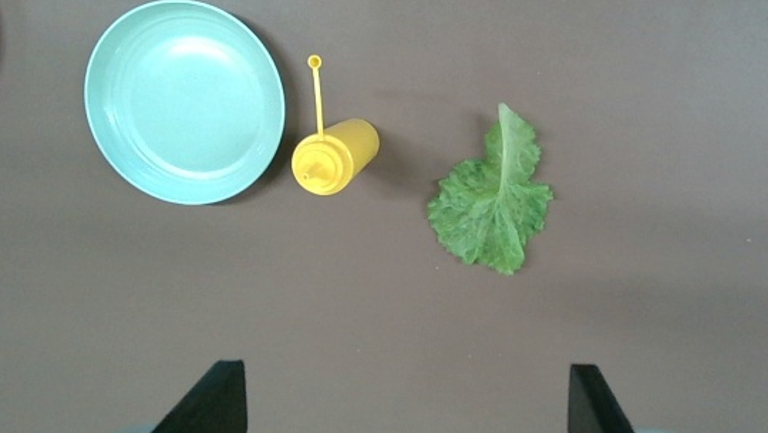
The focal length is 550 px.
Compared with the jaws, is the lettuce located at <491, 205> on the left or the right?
Right.
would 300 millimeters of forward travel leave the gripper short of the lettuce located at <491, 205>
Yep.
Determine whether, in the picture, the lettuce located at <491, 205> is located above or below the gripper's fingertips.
Above.
